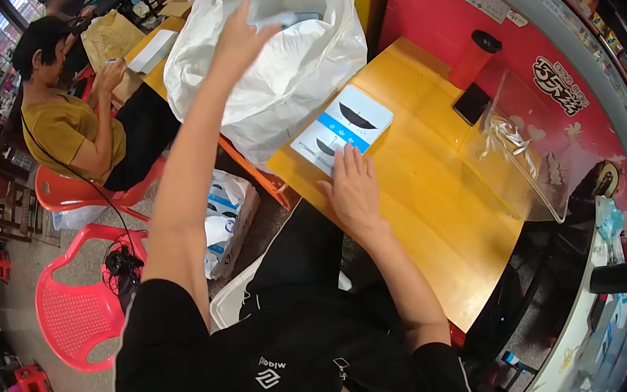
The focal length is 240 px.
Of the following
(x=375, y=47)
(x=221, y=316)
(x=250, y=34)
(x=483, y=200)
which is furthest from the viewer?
(x=375, y=47)

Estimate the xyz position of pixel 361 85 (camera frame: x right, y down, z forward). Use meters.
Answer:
(0.120, -0.275, 0.544)

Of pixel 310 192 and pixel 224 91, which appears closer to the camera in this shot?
pixel 224 91

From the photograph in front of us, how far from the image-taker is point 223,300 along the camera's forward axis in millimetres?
607

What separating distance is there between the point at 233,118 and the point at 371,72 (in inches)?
14.87

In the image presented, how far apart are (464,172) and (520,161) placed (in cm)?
23.7

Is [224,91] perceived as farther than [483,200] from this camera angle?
No

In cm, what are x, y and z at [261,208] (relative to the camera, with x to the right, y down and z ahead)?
(-22.6, 5.4, 103.5)

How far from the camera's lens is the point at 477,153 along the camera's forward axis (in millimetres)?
485

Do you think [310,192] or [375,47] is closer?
[310,192]

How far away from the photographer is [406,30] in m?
0.558

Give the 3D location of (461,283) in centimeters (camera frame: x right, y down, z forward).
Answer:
(33.3, 19.3, 43.4)

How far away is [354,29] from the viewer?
0.491 meters

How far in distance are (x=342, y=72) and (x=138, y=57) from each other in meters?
0.760

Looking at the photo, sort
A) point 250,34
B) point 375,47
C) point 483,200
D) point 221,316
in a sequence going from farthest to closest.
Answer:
point 375,47, point 221,316, point 483,200, point 250,34

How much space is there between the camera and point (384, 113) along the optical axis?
47.0 centimetres

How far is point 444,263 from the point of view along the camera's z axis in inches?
17.71

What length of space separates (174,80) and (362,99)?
0.396 meters

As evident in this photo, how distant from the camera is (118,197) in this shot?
737 mm

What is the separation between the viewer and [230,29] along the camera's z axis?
24.5 cm

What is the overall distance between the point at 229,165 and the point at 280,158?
0.676m

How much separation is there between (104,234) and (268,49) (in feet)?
2.606

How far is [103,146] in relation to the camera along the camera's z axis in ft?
1.623
